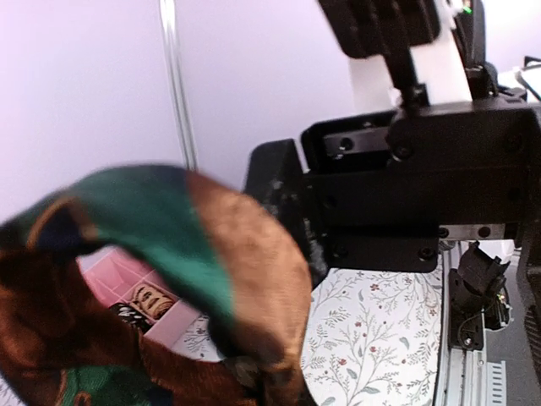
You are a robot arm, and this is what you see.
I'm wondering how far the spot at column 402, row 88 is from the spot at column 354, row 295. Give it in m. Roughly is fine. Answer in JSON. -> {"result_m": 0.49}
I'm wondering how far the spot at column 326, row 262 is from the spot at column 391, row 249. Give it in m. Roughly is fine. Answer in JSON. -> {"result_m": 0.03}
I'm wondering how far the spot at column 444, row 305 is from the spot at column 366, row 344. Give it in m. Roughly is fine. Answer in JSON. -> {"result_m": 0.19}
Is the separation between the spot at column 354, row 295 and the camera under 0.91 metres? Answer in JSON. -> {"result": true}
